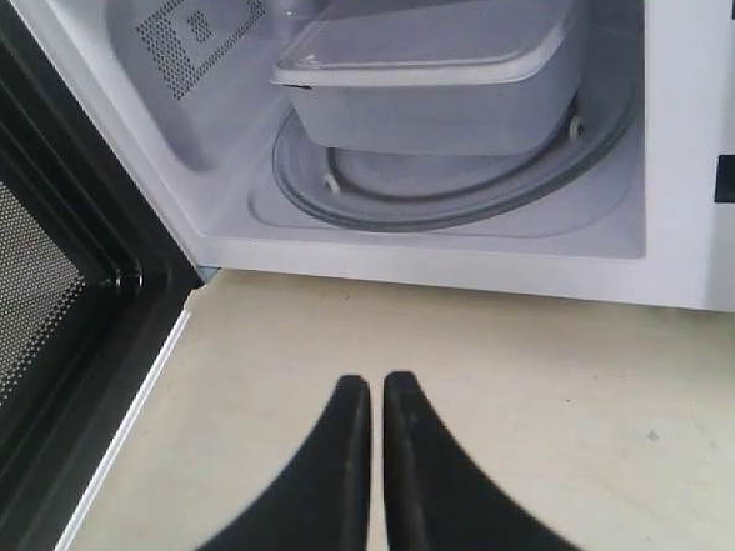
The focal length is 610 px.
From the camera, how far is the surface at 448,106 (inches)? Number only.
14.7
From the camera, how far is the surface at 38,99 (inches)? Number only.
13.1
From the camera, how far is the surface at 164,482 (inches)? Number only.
14.4
